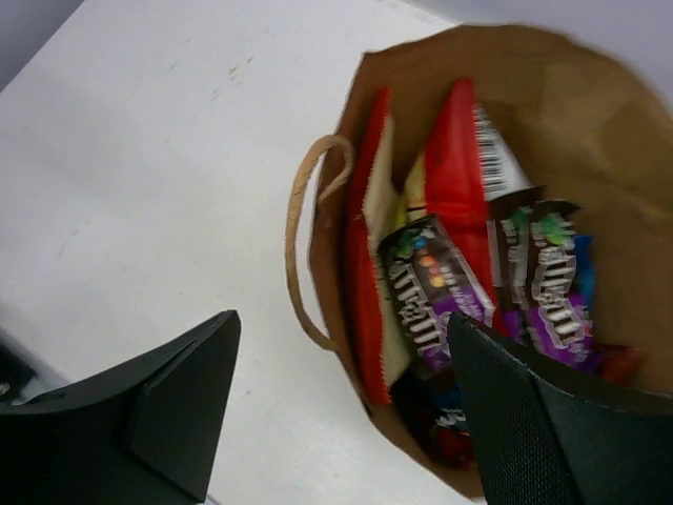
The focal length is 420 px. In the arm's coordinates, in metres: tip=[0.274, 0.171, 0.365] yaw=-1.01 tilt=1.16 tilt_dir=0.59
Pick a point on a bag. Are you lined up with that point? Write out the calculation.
Bag: at (587, 132)
Spot straight below the gripper: (356, 338)
Offset right in the picture: about 0.147 m
Offset up in the picture: about 0.124 m
Picture right, in the arm's axes = (cos(yaw), sin(yaw)) = (cos(-1.01), sin(-1.01)) = (0.532, -0.847)
Picture up, in the arm's axes = (-sin(yaw), cos(yaw)) = (0.847, 0.532)
Move = offset right * picture right + offset up * picture up = 0.147 * (0.532, -0.847) + 0.124 * (0.847, 0.532) = (0.183, -0.059) m
Goal = tip + move = (0.274, 0.171) + (0.183, -0.059) = (0.457, 0.112) m
Distance to move = sqrt(0.183^2 + (-0.059)^2) = 0.192 m
Lined up (within 0.02 m)? 0.192 >= 0.02, so no
